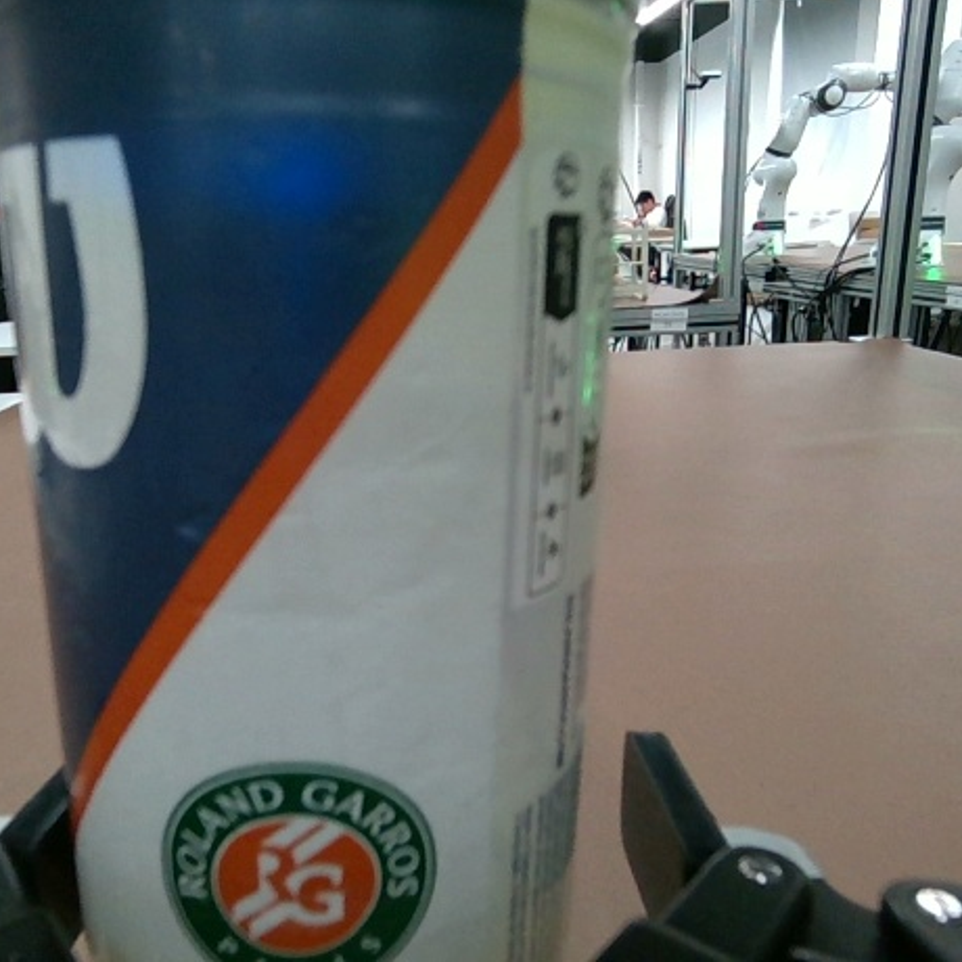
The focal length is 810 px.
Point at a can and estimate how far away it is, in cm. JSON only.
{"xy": [306, 189], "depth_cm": 7.4}
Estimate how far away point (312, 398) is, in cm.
8.0
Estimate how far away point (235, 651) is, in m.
0.086
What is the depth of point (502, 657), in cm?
9.2
